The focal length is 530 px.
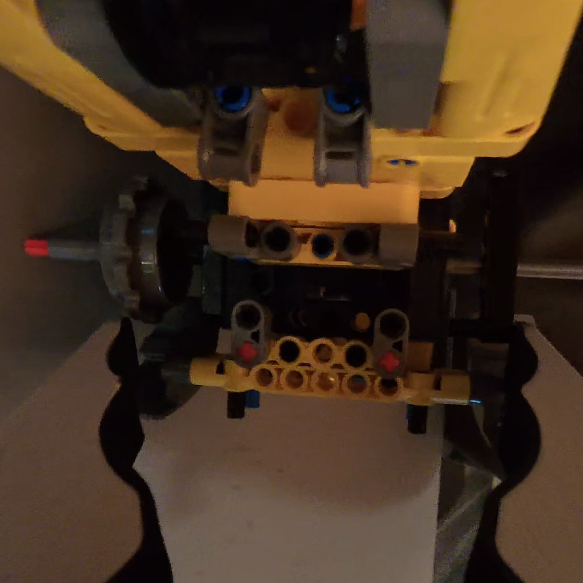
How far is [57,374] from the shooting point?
4.24 inches

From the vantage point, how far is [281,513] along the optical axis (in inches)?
10.02

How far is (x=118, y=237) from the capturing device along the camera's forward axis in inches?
5.11

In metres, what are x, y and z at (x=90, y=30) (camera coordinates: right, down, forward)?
(-0.020, -0.026, 0.060)

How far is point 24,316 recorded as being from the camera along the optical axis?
6.26 inches

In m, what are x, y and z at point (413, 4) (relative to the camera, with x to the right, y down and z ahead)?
(0.012, -0.026, 0.054)

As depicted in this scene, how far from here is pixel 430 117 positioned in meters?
0.072

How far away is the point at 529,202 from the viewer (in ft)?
1.092

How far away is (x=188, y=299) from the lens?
148 mm

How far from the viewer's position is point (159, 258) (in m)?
0.132

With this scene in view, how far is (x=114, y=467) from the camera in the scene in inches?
3.34
